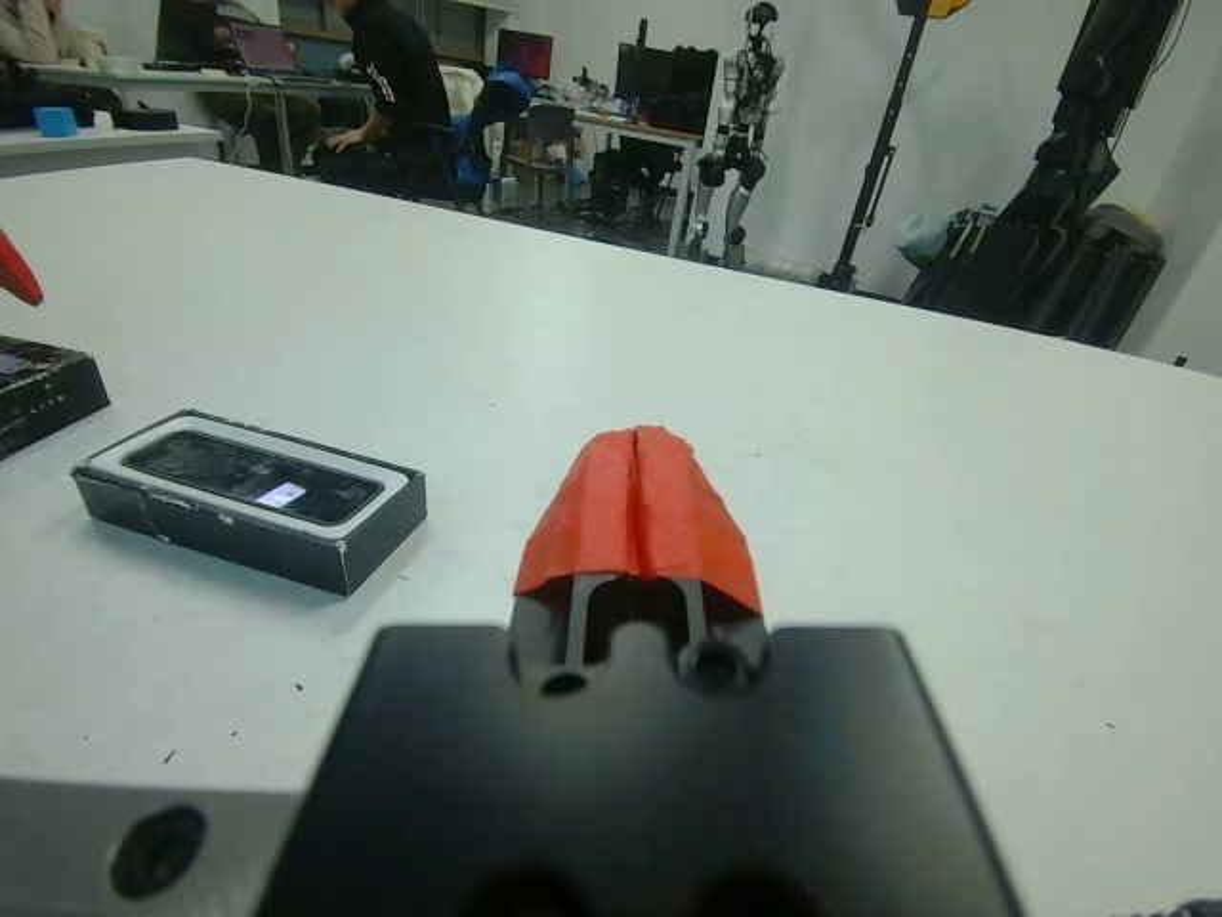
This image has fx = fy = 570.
Actual length of the box at (291, 507), please. (in cm) -> 10.8
What's the distance to the box at (291, 507) from the camera position, in cm? -> 18.8
